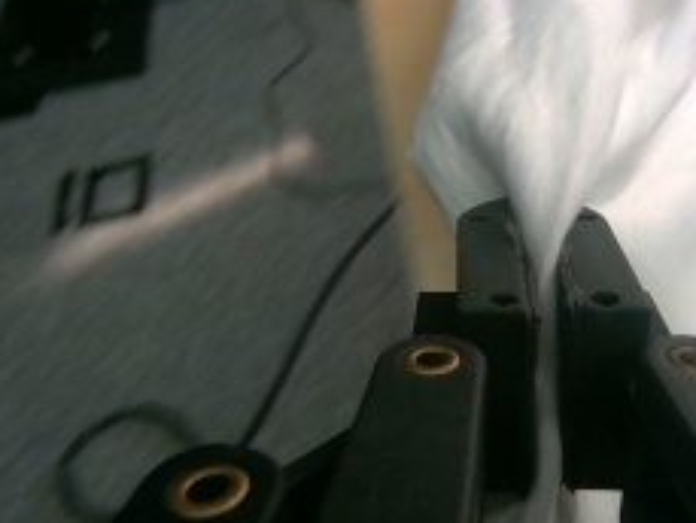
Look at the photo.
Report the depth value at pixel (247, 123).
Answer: 1.18 m
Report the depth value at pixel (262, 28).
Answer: 1.31 m
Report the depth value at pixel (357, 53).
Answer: 1.22 m
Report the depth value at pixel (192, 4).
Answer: 1.39 m
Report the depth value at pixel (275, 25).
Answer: 1.30 m
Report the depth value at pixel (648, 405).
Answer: 0.07 m
